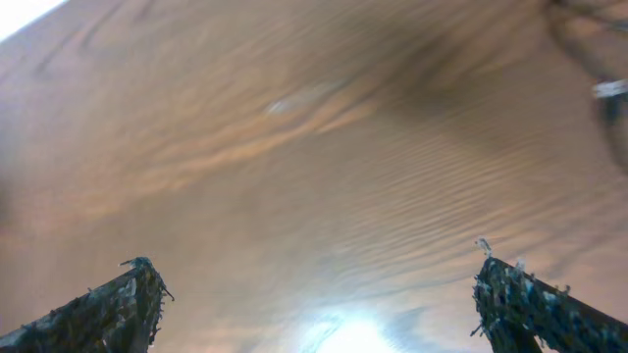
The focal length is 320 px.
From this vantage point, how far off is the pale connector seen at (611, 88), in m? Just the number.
0.252
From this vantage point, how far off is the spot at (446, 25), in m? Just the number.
0.299
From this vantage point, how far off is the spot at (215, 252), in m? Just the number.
0.342
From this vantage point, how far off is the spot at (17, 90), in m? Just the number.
0.488
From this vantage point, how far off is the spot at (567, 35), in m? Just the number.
0.266
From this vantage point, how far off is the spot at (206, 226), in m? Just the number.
0.350
